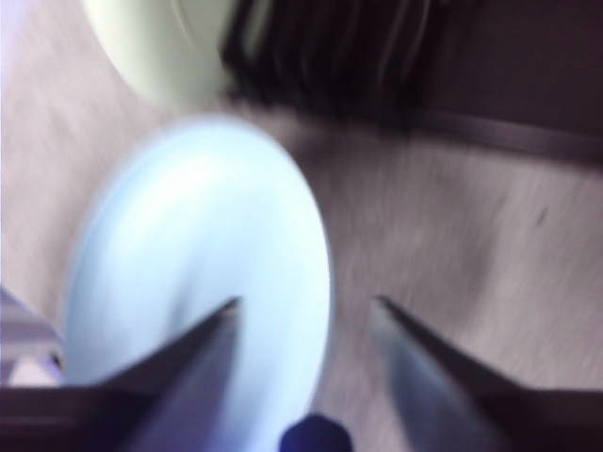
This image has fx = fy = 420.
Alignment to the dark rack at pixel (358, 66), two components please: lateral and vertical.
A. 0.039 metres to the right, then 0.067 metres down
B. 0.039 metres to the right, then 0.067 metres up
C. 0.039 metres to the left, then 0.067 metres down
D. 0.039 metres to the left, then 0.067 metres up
B
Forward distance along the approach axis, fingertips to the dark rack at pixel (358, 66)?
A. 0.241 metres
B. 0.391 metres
A
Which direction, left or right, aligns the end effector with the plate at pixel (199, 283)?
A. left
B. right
A
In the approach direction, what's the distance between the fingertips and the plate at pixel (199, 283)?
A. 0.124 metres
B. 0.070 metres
A
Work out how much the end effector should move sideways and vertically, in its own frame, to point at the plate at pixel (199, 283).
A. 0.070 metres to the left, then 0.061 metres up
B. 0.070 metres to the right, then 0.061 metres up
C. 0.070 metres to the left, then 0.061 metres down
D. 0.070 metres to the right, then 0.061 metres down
C
